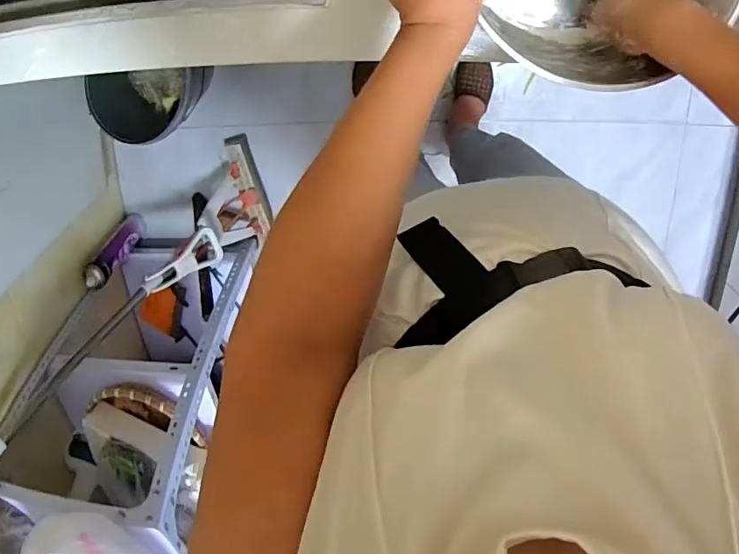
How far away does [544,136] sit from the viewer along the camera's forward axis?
1274 mm

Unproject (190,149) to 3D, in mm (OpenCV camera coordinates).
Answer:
(-465, -289, 1284)

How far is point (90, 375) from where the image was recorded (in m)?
0.889

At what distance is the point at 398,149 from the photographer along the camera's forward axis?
321 mm

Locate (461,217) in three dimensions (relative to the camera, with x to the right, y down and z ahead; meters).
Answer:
(0.068, -0.044, 0.393)

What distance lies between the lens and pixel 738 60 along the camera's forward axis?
0.256m

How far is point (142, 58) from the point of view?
506 mm

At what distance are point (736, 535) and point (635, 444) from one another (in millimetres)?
61

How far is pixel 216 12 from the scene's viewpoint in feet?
1.526

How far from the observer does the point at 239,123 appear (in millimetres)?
1265

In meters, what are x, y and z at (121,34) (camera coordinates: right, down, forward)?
(-0.277, -0.222, 0.479)

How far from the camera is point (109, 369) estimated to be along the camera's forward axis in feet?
2.928

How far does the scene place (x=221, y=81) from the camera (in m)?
1.194

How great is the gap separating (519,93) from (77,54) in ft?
3.392

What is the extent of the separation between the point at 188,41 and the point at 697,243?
150.8 centimetres
